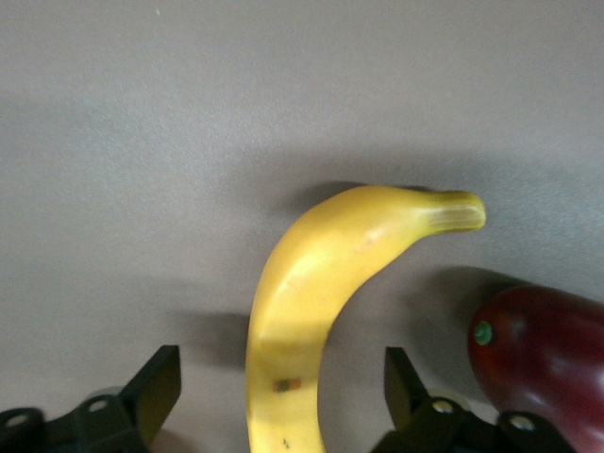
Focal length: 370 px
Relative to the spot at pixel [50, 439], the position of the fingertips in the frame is higher.
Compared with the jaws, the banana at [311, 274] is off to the right.
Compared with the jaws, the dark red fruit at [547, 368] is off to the right.
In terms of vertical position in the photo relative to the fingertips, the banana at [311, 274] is further up.
